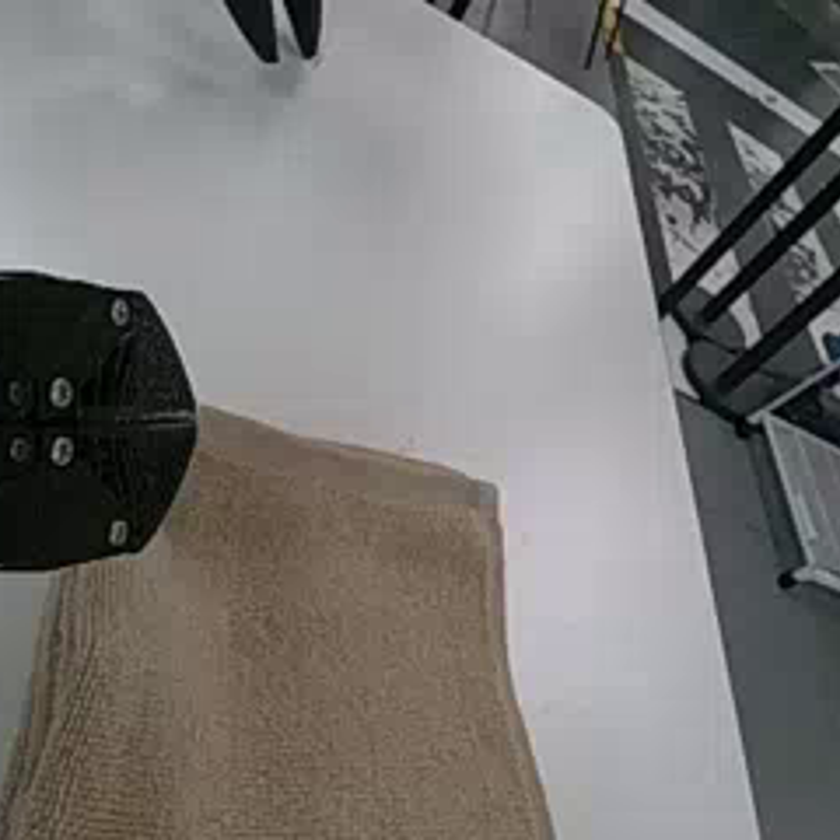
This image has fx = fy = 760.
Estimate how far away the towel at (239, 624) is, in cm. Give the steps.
Actual size ~ 17.8 cm
Opposite edges: (47, 624), (502, 624)
Size in the image = 502 - 47 = 455 px
Depth = focal length * actual size / size in the image = 760 * 17.8 / 455 = 29.7 cm
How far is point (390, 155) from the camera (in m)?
0.58
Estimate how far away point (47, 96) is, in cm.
43.3
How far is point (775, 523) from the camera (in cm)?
205.2
